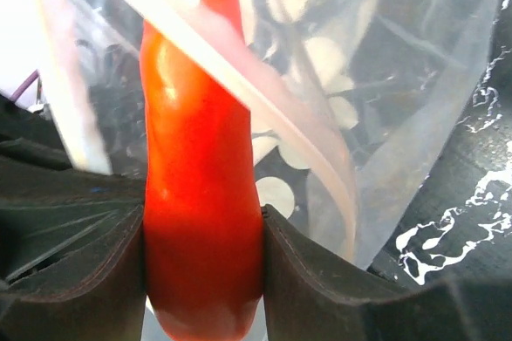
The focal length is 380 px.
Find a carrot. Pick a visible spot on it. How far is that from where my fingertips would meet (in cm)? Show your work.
Where the fingertips would meet: at (206, 211), depth ≈ 14.9 cm
Carrot: at (203, 213), depth ≈ 10.5 cm
Forward = object depth - fingertip depth = 10.5 - 14.9 = -4.4 cm
Right of the fingertips ≈ 0.0 cm
Down from the fingertips ≈ -0.5 cm
Straight-line distance = sqrt(forward^2 + right^2 + down^2) = sqrt((-4.4)^2 + 0.0^2 + (-0.5)^2) = 4.4 cm
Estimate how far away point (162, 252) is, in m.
0.112
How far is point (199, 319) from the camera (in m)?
0.116
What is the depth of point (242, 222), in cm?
11.1
